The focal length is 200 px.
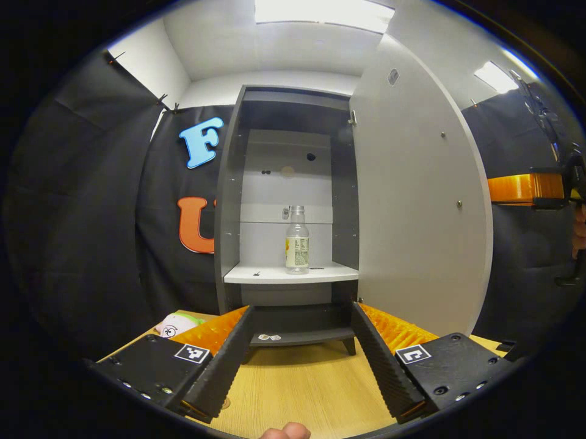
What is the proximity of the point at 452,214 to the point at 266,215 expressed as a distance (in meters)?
0.649

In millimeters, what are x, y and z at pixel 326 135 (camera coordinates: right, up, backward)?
(150, 454, -833)

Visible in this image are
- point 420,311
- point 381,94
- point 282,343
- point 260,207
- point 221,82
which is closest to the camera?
point 420,311

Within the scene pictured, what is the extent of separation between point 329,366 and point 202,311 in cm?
75.6

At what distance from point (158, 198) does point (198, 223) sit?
310 mm

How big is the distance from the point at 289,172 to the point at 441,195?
644 millimetres

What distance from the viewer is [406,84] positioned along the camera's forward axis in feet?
0.816

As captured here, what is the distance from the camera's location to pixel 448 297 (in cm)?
19.0

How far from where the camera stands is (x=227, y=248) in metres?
0.517

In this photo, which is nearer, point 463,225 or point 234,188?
point 463,225

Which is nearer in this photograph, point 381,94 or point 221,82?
point 381,94

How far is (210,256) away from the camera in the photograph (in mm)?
917

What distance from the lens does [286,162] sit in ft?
2.631

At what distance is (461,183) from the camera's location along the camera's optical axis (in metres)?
0.184

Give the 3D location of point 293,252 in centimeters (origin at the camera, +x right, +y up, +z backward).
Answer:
(0.2, -10.1, -52.6)

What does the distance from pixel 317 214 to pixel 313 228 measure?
6.7cm

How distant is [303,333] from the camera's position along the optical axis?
48.3 cm

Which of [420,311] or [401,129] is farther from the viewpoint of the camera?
[401,129]

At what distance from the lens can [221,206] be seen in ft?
1.460

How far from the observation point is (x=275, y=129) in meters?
0.796

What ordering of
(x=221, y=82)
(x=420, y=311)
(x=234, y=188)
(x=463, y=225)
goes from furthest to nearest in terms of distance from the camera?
(x=221, y=82), (x=234, y=188), (x=420, y=311), (x=463, y=225)

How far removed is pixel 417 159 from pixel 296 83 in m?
1.967

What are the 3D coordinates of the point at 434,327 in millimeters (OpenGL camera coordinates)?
(216, -194, -198)
